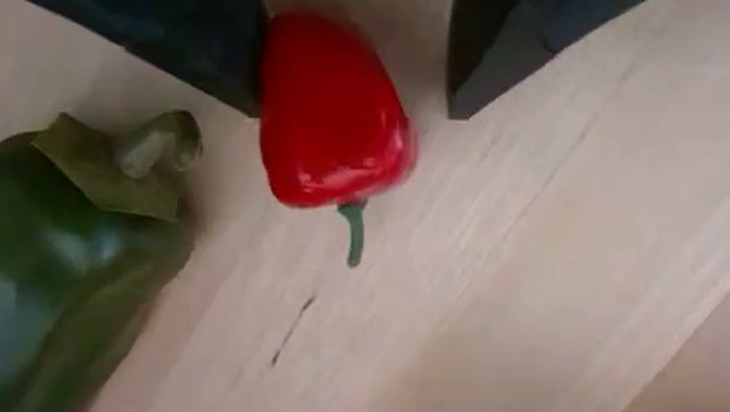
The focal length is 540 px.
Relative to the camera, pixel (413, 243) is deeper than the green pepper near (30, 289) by 2.3 centimeters.
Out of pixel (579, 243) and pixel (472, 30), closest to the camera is pixel (472, 30).
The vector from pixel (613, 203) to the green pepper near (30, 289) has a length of 11.1 centimeters.
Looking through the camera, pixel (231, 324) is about 13.5 centimeters away.
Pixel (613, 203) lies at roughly 11.0 centimeters from the camera.
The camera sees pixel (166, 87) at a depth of 12.3 centimeters.
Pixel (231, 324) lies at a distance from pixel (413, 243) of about 4.9 centimeters.
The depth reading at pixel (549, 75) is 10.6 centimeters.
